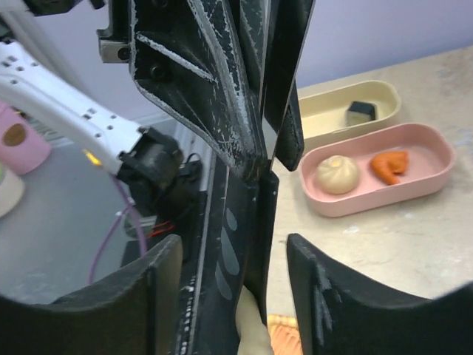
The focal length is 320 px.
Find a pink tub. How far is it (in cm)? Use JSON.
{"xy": [416, 138], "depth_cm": 45.1}
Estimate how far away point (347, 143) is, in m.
0.462
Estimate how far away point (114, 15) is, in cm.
14.4
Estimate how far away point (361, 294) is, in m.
0.065
